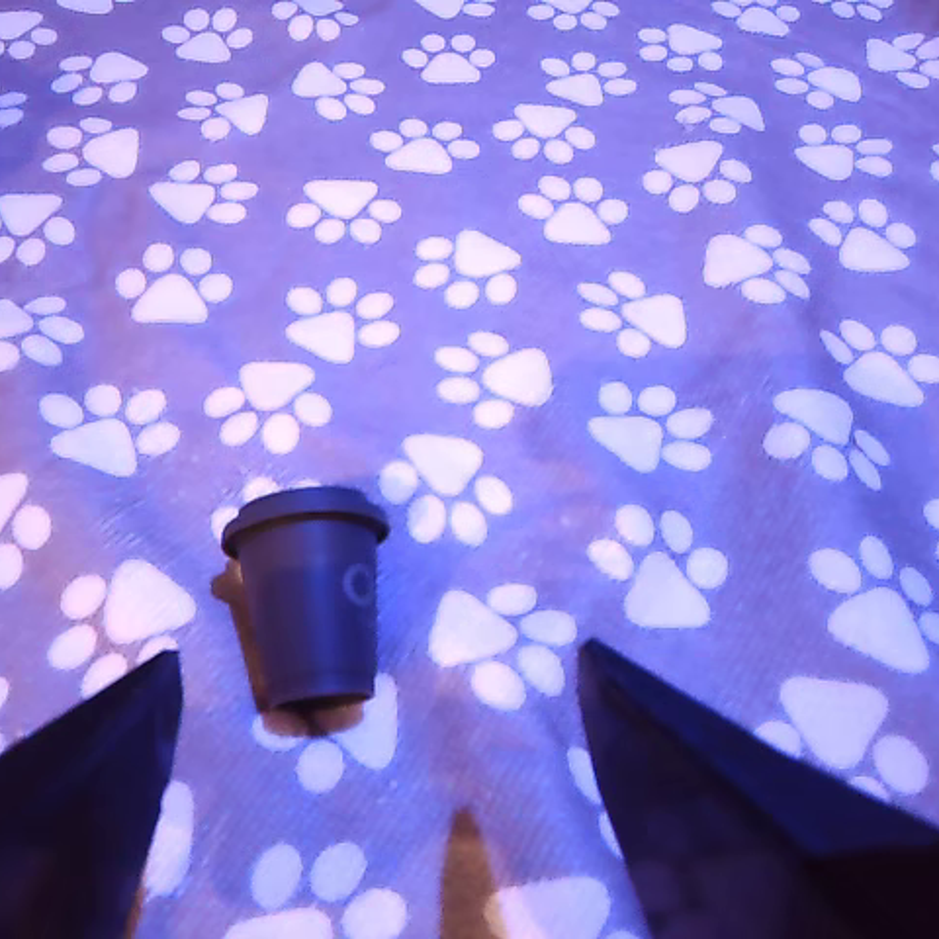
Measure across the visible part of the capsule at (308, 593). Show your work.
Physical span ≈ 4.2 cm
Endpoints: (301, 487), (316, 700)
Apparent span = √((316 − 301)² + (700 − 487)²) = 214 px
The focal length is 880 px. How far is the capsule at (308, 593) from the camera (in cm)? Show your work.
Distance from the camera = focal length × physical span / apparent span = 880 × 4.2 / 214 = 17.3 cm
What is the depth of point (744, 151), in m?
0.292
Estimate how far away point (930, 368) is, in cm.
24.2
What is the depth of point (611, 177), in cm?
28.5
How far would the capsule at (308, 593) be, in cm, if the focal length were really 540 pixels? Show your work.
Distance from the camera = focal length × physical span / apparent span = 540 × 4.2 / 214 = 10.6 cm
